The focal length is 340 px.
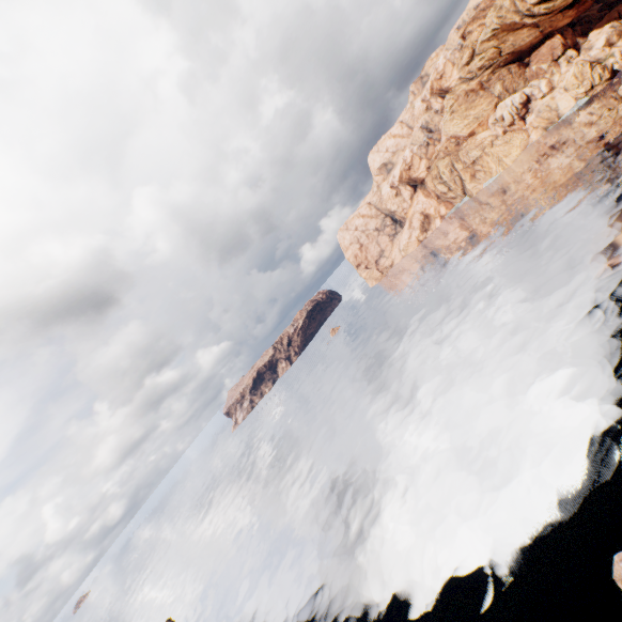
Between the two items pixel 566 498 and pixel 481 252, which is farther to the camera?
pixel 481 252

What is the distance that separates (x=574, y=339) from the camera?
35.8 m

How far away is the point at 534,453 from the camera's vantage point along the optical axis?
3051 centimetres

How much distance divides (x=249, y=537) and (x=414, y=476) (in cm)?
4680

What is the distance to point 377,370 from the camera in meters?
76.1

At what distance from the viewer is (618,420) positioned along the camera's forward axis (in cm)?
2659

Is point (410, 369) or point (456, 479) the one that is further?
point (410, 369)

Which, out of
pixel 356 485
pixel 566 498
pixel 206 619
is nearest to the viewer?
pixel 566 498

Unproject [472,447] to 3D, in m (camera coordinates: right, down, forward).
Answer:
(17.61, 14.77, 37.12)

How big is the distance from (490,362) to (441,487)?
1736 centimetres

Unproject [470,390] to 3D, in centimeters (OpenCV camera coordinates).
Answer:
(2067, 1027, 4412)

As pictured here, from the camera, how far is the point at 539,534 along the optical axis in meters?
25.7

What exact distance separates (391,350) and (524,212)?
39.2 m

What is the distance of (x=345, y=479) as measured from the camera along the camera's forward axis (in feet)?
180

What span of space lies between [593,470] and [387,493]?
2425 centimetres

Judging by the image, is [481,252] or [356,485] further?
[481,252]

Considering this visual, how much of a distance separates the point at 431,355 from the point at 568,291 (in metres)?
23.3

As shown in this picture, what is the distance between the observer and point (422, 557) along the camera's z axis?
3278 cm

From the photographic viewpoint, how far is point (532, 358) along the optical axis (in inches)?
1530

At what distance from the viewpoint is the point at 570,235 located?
1963 inches

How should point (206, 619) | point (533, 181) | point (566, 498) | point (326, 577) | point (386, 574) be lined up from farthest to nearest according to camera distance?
point (533, 181), point (206, 619), point (326, 577), point (386, 574), point (566, 498)

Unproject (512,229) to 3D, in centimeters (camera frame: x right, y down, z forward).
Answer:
(4054, -1639, 6846)

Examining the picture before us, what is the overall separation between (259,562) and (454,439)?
43.0 m
